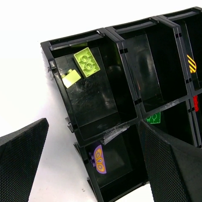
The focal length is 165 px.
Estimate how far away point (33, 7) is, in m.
0.291
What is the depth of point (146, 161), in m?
0.124
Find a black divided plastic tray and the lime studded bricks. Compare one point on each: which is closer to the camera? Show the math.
Black divided plastic tray: at (129, 80), depth ≈ 27.7 cm
Lime studded bricks: at (87, 63), depth ≈ 30.7 cm
Compare the depths: 27.7 < 30.7
Closer: black divided plastic tray
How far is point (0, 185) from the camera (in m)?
0.082
